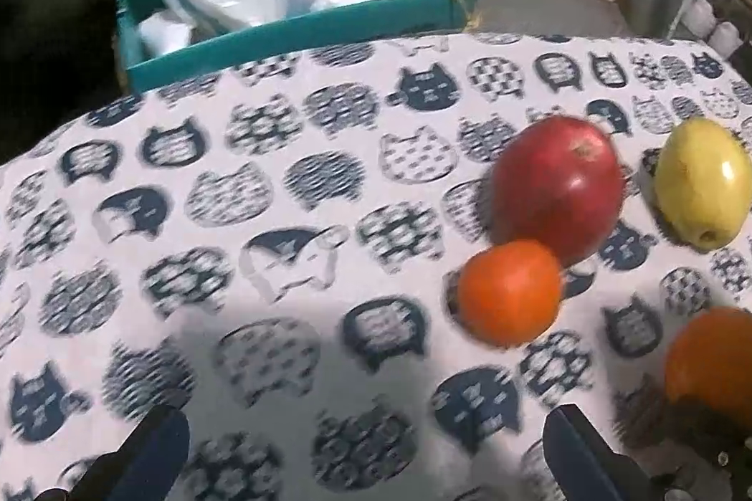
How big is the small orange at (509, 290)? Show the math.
True span ≈ 4.3 cm
Edges: (509, 242), (509, 346)
Span in pixels = 346 − 242 = 104 px
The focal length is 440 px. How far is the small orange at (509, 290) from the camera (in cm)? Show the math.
Depth = focal length × true span / span in pixels = 440 × 4.3 / 104 = 18.2 cm
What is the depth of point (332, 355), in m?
0.184
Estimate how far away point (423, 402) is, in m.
0.177
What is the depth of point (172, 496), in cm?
14.0
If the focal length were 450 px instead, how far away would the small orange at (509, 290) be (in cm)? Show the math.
Depth = focal length × true span / span in pixels = 450 × 4.3 / 104 = 18.6 cm
